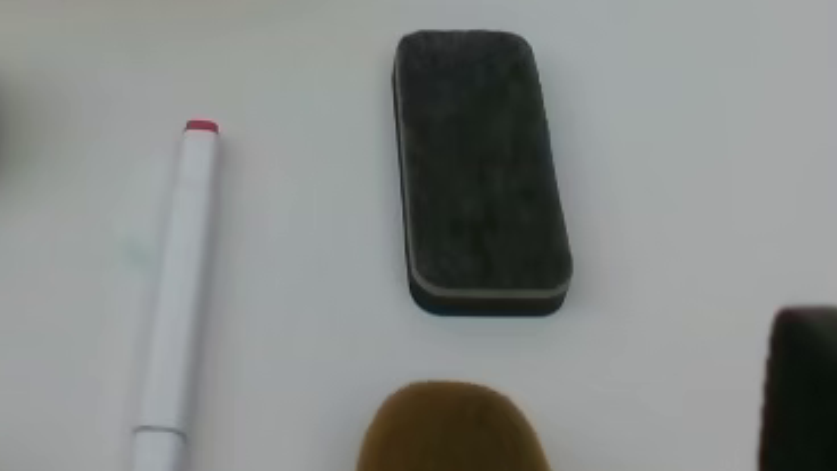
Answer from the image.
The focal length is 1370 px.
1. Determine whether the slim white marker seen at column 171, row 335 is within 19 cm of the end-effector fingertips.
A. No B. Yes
A
